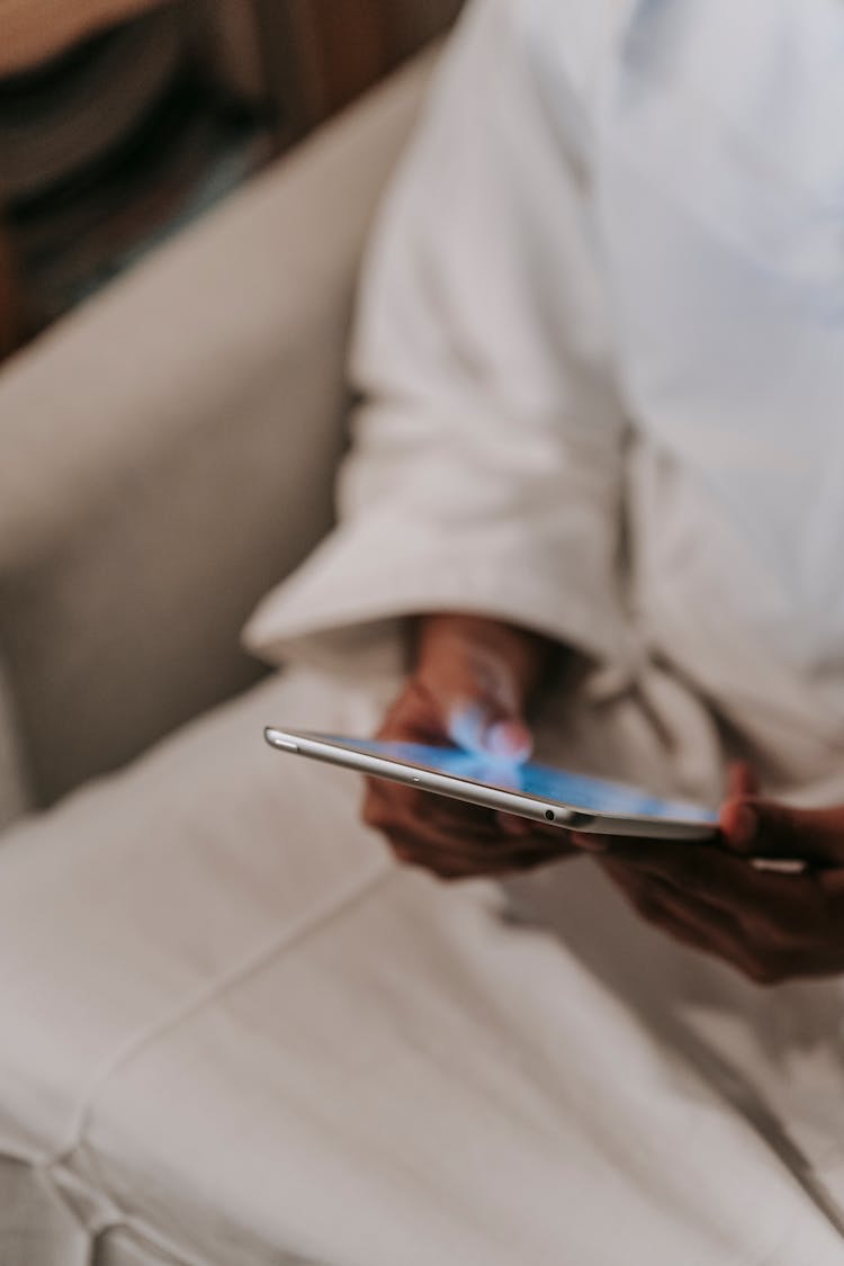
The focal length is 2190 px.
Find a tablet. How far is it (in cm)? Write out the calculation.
Pixel: (508, 788)
Edges: (265, 735), (716, 829)
Span in pixels = √((716 - 265)² + (829 - 735)²) = 461 px
Real span ≈ 21.5 cm
Distance from the camera = focal length × real span / span in pixels = 2190 × 21.5 / 461 = 102.1 cm
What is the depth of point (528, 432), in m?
1.42
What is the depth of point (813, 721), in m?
1.32
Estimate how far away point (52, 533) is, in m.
1.33
